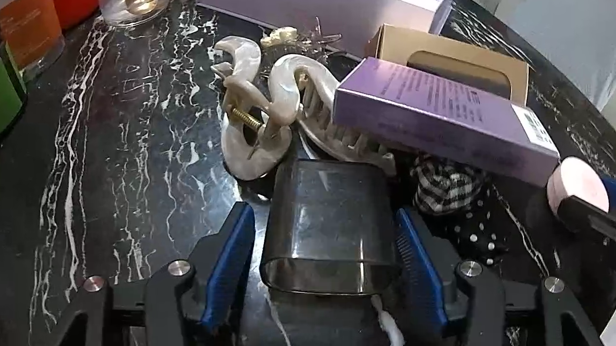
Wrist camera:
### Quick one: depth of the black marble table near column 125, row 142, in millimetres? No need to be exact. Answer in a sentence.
The camera is 144 millimeters from the black marble table.

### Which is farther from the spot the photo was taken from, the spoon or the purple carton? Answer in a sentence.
It's the spoon.

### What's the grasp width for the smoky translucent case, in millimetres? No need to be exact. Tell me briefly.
Maybe 42 millimeters.

